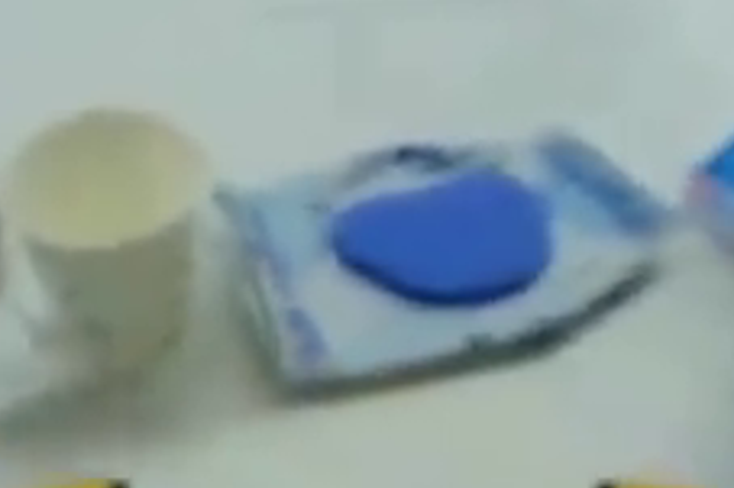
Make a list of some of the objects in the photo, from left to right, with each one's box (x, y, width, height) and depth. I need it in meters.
beige paper cup: [10, 110, 200, 262], 0.204 m
blue white wipes pack: [217, 133, 456, 258], 0.295 m

